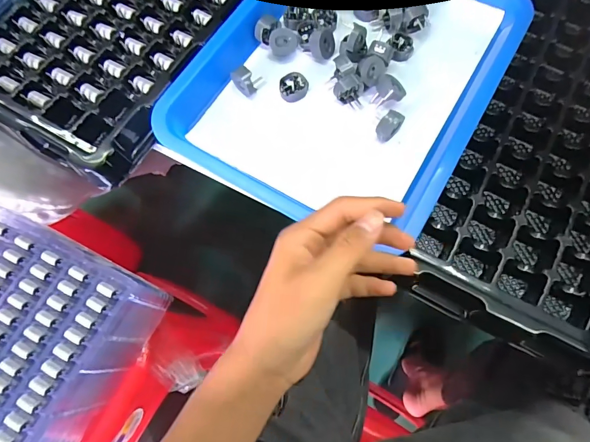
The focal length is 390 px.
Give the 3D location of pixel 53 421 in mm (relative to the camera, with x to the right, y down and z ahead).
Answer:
(-262, 219, 437)

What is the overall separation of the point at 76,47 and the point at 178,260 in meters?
0.722

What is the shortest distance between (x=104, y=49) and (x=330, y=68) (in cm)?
23.0

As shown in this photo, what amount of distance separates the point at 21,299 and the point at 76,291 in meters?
0.061

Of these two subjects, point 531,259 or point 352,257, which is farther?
point 531,259

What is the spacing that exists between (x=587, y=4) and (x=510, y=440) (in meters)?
0.459

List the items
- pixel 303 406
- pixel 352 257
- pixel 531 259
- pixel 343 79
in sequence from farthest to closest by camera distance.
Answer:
pixel 303 406
pixel 343 79
pixel 531 259
pixel 352 257

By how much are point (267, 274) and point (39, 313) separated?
364 millimetres

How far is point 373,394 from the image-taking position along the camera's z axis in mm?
854

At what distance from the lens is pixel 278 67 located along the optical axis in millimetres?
412

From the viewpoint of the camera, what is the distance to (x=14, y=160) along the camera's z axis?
623 millimetres

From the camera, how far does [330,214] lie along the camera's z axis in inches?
10.12

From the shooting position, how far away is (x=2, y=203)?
589mm

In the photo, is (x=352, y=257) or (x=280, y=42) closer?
(x=352, y=257)

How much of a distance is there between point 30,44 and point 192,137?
200 millimetres

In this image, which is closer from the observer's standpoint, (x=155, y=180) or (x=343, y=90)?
(x=343, y=90)

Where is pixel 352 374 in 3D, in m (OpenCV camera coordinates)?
(0.072, 0.189, 0.476)

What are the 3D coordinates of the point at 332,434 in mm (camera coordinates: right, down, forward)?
(42, 235, 426)

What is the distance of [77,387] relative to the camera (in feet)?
1.486

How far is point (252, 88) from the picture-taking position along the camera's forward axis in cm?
38.9

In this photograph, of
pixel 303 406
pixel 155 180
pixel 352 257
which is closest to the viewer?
pixel 352 257

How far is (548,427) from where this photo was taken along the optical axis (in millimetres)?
397

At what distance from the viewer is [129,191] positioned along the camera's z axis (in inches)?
45.18
